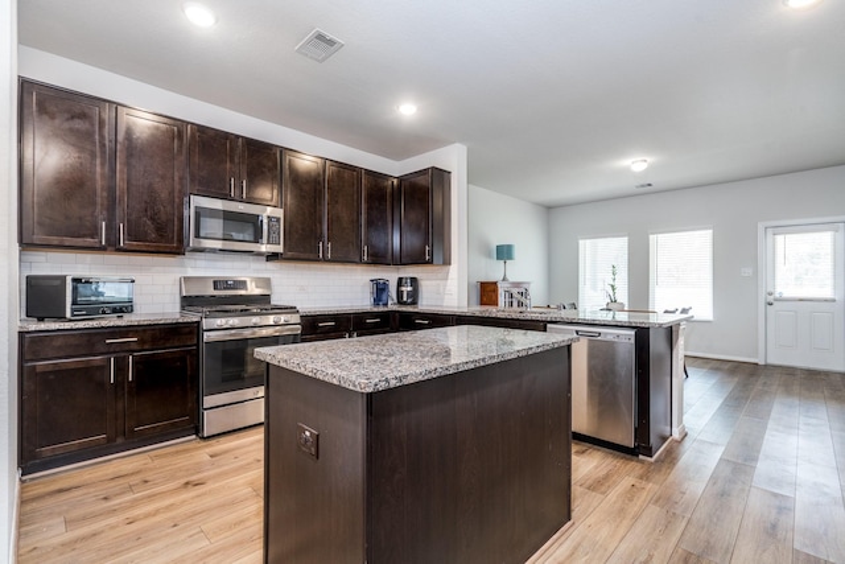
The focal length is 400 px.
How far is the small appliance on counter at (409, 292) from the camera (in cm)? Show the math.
Edges: (407, 276), (407, 305)
Actual size ≈ 33.6 cm
Size in pixels = 305 − 276 = 29 px
Distance from the camera = focal length × actual size ÷ size in pixels = 400 × 33.6 ÷ 29 = 463.4 cm
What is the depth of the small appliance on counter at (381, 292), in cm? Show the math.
Edges: (379, 278), (379, 306)
Actual size ≈ 32.8 cm
Size in pixels = 306 − 278 = 28 px
Distance from the camera = focal length × actual size ÷ size in pixels = 400 × 32.8 ÷ 28 = 468.6 cm
